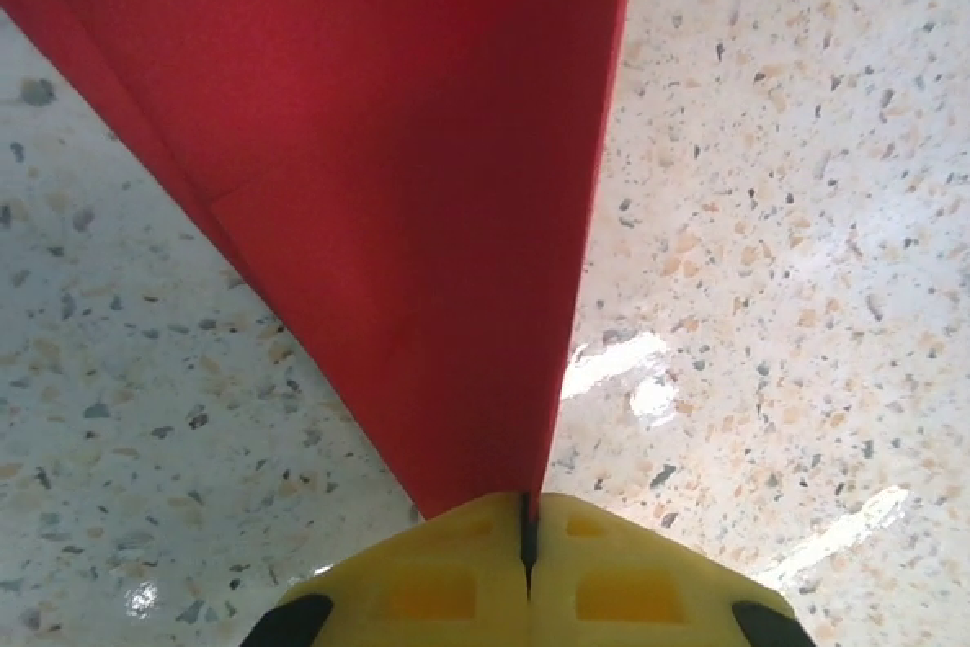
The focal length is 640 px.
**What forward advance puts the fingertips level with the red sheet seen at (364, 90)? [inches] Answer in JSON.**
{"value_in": 1.0}

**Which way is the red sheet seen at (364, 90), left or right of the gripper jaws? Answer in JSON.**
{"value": "left"}

